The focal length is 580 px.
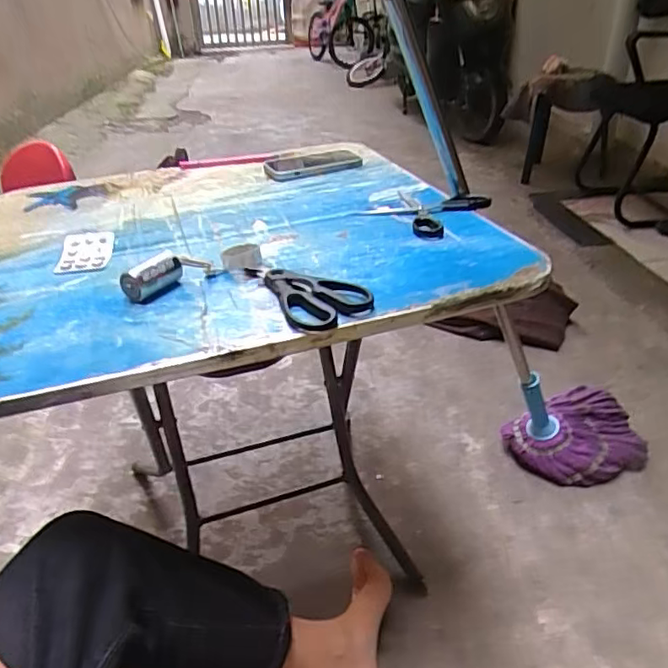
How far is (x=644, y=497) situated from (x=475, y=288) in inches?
28.95

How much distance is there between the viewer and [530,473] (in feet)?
3.594

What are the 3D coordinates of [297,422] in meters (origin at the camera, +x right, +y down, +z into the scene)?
(-0.081, 0.197, 1.287)

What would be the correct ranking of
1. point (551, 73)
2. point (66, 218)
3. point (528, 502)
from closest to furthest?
point (66, 218)
point (528, 502)
point (551, 73)

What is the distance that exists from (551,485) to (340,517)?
0.393 metres

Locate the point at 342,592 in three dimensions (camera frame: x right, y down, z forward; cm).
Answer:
(1.3, 40.8, 91.2)

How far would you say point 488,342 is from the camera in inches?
59.55

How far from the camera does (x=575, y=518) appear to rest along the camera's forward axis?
3.293ft

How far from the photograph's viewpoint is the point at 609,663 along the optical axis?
796 mm

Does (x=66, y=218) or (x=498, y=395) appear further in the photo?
(x=498, y=395)

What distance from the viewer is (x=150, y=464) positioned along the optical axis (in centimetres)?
115.4

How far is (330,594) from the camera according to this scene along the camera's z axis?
91.1 cm

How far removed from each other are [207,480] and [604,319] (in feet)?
3.659

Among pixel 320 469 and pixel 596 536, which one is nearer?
pixel 596 536

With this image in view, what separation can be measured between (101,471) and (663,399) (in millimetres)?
1206

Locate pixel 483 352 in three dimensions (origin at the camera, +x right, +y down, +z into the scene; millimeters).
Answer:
(382, 46, 1485)

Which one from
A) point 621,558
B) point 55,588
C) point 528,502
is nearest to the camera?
point 55,588

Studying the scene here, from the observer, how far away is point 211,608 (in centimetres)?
61.0

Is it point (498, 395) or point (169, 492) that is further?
point (498, 395)

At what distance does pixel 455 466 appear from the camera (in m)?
1.128

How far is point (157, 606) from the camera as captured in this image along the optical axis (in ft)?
1.817

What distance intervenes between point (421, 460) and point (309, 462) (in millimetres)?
222

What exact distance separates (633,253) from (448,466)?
1174 millimetres
